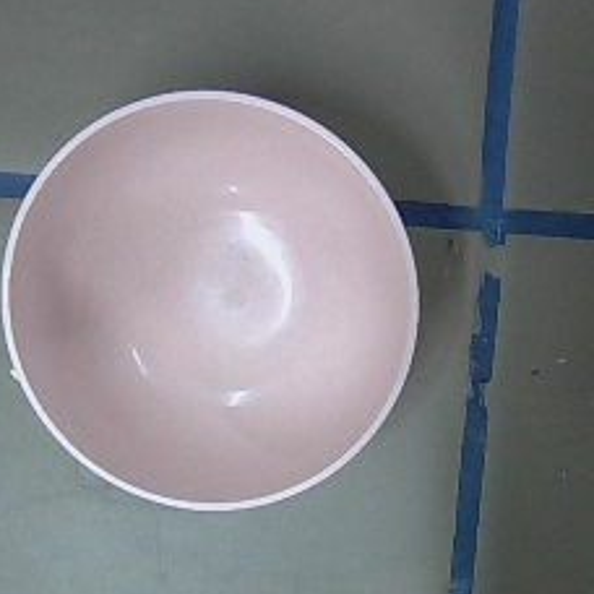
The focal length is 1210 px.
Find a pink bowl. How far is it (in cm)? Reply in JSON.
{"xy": [212, 280], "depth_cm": 48.9}
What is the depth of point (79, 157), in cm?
42.7
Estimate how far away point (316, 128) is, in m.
0.421
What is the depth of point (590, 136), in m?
0.483
